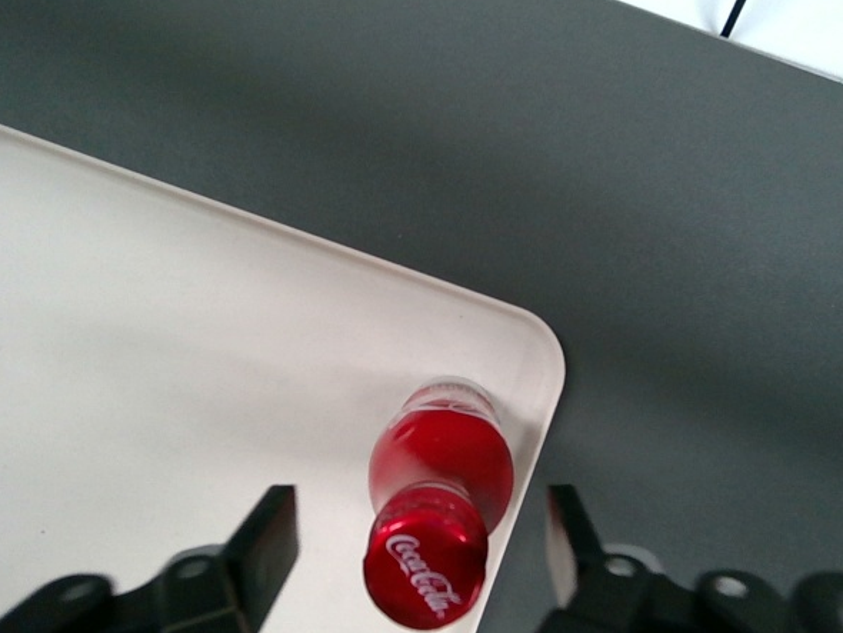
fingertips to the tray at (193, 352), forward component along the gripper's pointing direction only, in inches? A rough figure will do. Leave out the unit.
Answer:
6
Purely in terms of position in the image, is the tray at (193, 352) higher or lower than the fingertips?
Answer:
Higher
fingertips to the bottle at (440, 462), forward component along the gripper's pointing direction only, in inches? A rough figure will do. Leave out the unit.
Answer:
1
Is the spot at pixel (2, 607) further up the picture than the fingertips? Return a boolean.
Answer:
False
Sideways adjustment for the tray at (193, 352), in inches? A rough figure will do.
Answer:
left: 5
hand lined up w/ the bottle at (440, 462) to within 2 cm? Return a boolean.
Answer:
True
